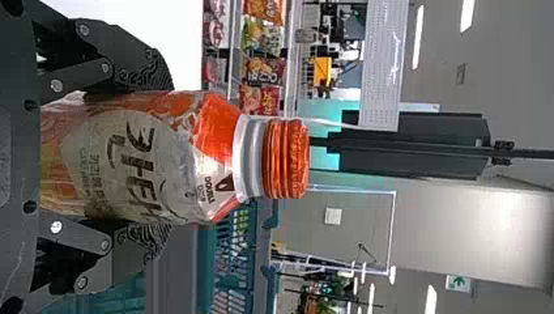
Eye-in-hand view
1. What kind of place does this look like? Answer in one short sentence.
It looks like a shop or a mock-up of one, with packaged snacks on shelves.
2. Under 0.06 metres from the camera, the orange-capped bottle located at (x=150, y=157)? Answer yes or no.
no
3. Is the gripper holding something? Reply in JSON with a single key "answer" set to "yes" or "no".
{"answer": "yes"}
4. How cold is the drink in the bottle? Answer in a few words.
Can't tell from the photo.
